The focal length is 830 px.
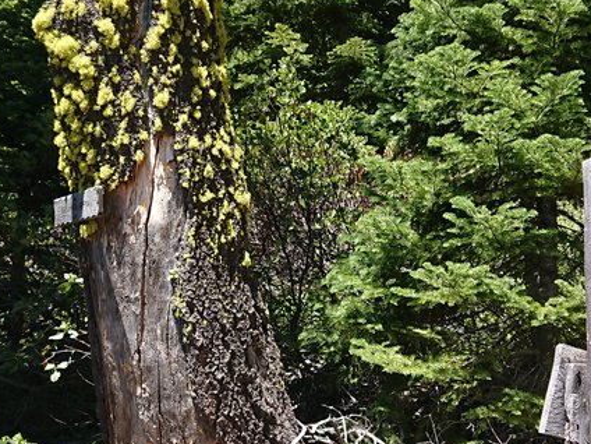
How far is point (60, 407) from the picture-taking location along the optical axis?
23.9 feet

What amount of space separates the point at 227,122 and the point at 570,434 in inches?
127

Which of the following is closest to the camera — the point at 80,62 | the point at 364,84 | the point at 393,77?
the point at 80,62

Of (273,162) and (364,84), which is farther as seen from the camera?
(364,84)

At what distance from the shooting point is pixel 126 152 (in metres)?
4.89

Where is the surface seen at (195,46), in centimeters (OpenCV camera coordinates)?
(-60, -106, 513)

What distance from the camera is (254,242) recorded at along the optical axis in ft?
22.5

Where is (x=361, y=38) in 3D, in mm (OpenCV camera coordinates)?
(909, -2487, 11397)

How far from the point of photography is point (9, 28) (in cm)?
727

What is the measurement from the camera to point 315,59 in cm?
1132

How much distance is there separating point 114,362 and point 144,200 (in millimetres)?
1006

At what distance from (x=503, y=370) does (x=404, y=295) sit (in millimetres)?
842

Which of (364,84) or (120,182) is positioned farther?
(364,84)

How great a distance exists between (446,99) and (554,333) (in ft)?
5.66

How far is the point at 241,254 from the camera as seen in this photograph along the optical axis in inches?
205

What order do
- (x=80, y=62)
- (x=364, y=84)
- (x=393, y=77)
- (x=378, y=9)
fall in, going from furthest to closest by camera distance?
(x=378, y=9)
(x=364, y=84)
(x=393, y=77)
(x=80, y=62)

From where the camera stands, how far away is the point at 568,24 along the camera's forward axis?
18.3ft

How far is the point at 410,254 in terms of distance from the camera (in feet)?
18.5

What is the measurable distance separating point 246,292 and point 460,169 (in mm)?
1644

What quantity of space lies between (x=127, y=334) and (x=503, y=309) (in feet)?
7.98

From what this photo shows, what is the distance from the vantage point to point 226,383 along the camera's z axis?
4992mm

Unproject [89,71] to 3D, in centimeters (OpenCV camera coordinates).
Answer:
(-118, -86, 488)

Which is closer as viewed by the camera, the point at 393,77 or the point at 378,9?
the point at 393,77
